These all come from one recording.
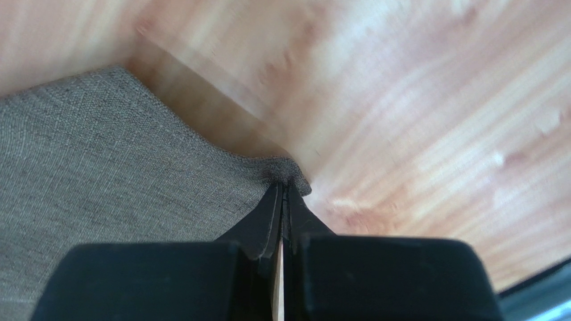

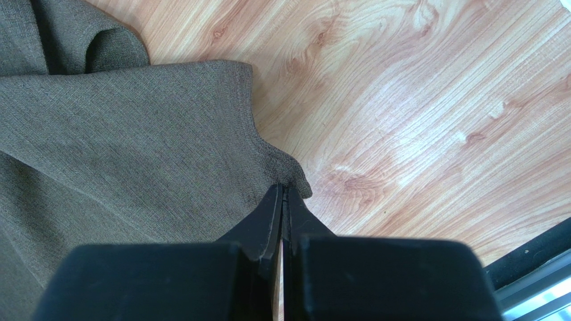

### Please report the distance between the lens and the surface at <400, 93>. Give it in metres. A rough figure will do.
0.19 m

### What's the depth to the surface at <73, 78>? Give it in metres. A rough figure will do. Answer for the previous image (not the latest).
0.13 m

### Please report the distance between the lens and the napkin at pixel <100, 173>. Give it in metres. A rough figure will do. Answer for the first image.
0.15 m

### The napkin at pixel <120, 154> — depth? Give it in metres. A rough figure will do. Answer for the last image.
0.21 m

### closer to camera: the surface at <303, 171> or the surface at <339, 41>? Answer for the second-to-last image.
the surface at <339, 41>

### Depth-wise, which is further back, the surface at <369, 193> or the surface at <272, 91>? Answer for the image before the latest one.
the surface at <369, 193>

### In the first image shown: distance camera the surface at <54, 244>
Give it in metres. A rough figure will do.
0.17 m

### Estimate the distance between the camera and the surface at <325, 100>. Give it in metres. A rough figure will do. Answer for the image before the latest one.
0.13 m

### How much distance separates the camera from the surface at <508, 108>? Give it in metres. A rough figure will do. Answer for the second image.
0.18 m

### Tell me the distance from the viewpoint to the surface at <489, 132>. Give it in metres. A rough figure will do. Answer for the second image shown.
0.18 m

